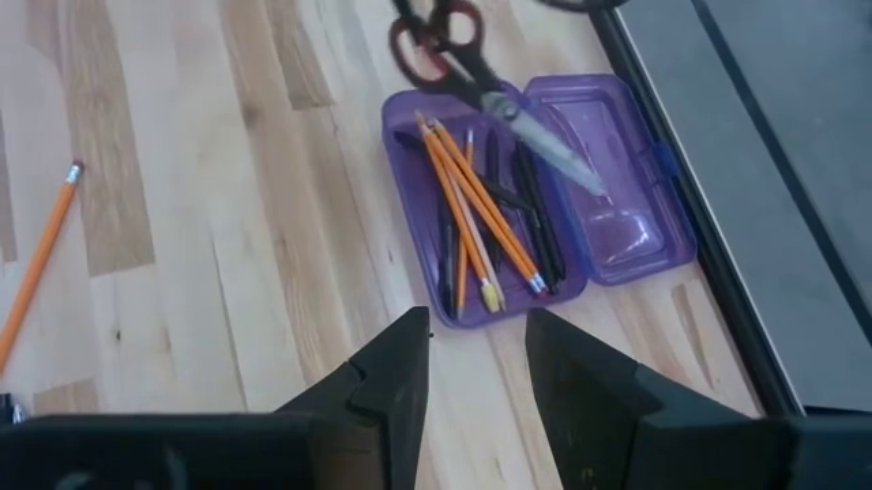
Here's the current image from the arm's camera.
**Question:** Assuming the pencils at 466,211 stays put, should the scissors at 497,101 be carried down or up in the picture to reach it?
**Answer:** down

**Question:** Say right or left: where are the gripper jaws relative to the box at 537,204 in the photo?
**Answer:** left

**Question:** From the camera's view, is my hand to the left of the scissors at 497,101? True or false?
**Answer:** true

**Question:** In the wrist camera's frame, what's the left/right, up/down and forward/back translation from the pencils at 466,211 to the box at 537,204? No need to be exact.
**Answer:** 3 inches right, 0 inches up, 1 inch forward

